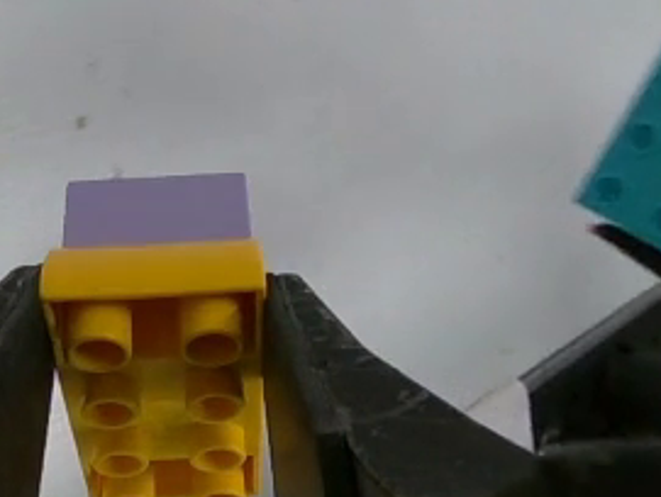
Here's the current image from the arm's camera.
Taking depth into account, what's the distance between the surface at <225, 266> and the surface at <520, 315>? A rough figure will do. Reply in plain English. Estimated: 46 cm.
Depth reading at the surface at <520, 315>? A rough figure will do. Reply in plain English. I'd estimate 58 cm.
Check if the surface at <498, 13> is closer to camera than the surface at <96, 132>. nope
